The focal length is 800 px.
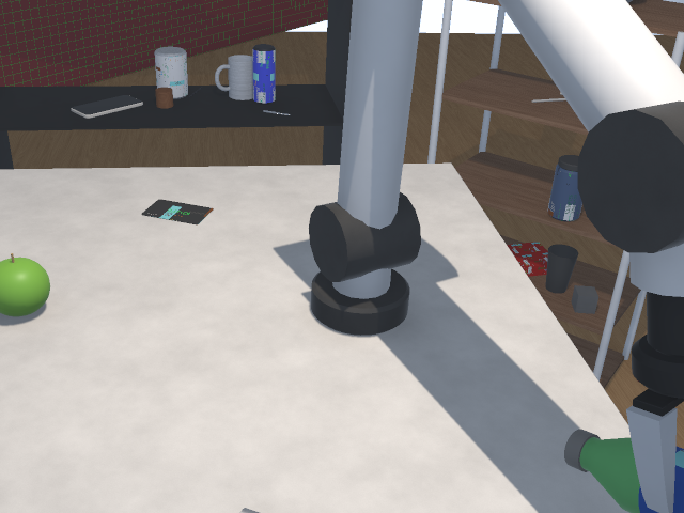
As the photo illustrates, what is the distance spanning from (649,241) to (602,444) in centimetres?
20.2

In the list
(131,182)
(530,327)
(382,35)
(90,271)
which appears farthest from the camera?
(131,182)

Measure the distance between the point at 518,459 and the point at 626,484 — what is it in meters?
0.162

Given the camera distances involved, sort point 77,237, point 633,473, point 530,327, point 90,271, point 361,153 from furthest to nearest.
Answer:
point 77,237 → point 90,271 → point 530,327 → point 361,153 → point 633,473

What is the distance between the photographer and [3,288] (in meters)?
0.835

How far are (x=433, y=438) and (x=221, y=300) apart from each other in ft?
1.028

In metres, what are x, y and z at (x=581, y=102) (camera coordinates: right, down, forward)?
(0.152, -0.098, 0.505)

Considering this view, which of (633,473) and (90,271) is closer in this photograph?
(633,473)

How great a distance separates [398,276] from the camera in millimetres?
917

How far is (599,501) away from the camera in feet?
2.209

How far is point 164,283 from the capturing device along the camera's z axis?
0.946 metres

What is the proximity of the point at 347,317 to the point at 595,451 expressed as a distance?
0.331 m

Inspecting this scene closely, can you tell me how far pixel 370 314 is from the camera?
855 mm

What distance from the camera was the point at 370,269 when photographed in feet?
2.779

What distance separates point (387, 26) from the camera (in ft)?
2.354

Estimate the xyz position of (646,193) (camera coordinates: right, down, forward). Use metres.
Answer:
(0.174, -0.036, 0.456)

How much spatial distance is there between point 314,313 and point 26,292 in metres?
0.308

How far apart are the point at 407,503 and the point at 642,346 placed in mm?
246

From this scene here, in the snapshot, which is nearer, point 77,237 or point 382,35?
point 382,35

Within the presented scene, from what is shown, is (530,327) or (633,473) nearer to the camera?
(633,473)

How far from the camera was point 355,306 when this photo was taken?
85.8cm

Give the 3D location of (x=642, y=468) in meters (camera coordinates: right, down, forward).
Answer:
(0.198, 0.140, 0.524)

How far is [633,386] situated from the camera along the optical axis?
2.076 metres
